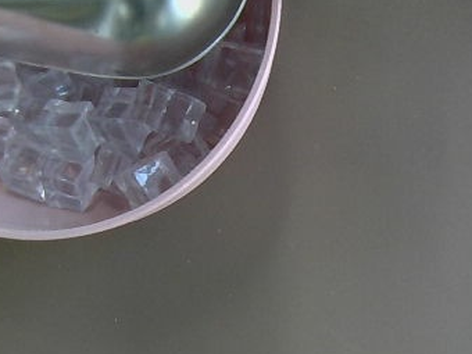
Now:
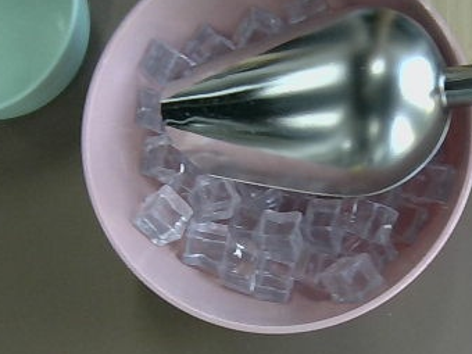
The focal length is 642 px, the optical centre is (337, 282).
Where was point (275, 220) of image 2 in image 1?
[60, 110]
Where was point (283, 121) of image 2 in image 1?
out of view
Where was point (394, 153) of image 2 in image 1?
[179, 21]
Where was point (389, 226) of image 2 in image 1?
[195, 121]
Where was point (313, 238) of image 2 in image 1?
[109, 134]
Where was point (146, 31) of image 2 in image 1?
out of view
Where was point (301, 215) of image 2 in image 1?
[92, 105]
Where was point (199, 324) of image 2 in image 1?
[3, 240]
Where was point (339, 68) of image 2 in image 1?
out of view
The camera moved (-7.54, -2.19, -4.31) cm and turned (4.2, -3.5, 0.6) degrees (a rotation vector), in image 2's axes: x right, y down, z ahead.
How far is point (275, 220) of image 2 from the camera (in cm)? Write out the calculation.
Match in image 1: (60, 110)
Lens distortion: small
Without the rotation = (60, 110) rotated by (-4.2, 3.5, -0.6) degrees = (108, 166)
Shift in x = 108 − 275 = -167 px
Pixels from centre = 108 − 337 = -229 px
Depth = (focal length × move right − pixels from centre × move ahead) / shift = (642 × (-7.54) − (-229) × (-4.31)) / (-167) = (-4840.68 − 986.99) / (-167) = -5827.67 / (-167) = 34.9 cm
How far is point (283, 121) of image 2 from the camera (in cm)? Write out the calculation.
Match in image 1: out of view, so can't triangulate
Estimated depth ≈ 31.2 cm
